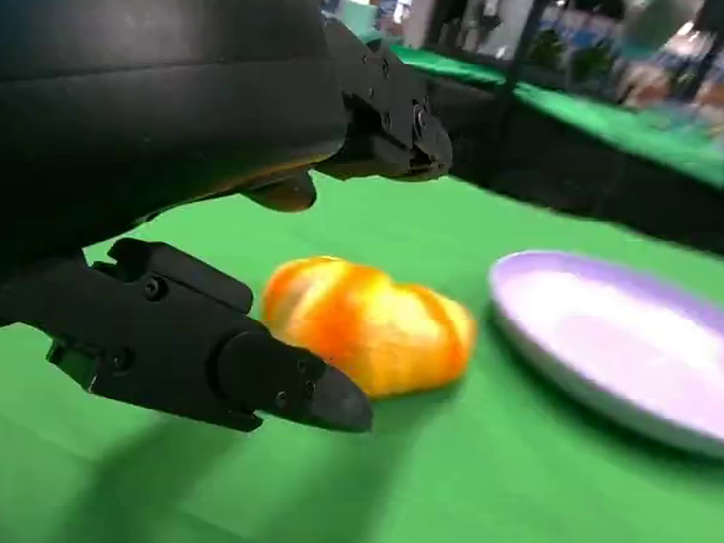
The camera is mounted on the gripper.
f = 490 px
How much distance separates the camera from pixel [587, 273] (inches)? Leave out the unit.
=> 14.8
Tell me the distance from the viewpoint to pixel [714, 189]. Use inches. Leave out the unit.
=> 32.8
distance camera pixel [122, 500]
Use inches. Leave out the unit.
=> 5.9
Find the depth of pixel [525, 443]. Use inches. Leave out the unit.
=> 8.5
